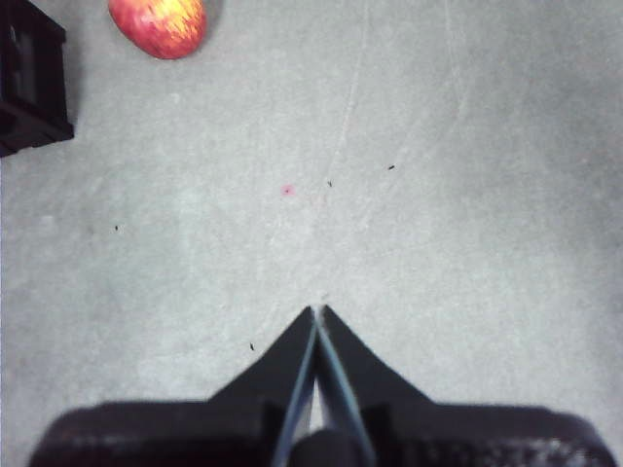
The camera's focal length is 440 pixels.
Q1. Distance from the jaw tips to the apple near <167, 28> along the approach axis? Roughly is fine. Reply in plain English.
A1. To be level with the apple near <167, 28>, the gripper must still advance 0.28 metres.

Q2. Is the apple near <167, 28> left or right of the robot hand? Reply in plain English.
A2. Relative to the end effector, the apple near <167, 28> falls on the left.

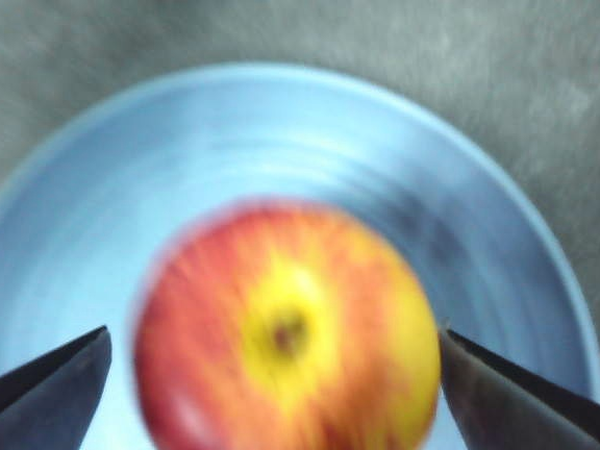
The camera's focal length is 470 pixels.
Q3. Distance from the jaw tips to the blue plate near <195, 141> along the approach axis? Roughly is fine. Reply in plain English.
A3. To be level with the blue plate near <195, 141>, the gripper must still advance 0.05 metres.

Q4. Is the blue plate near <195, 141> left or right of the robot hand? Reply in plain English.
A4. Relative to the end effector, the blue plate near <195, 141> falls on the left.

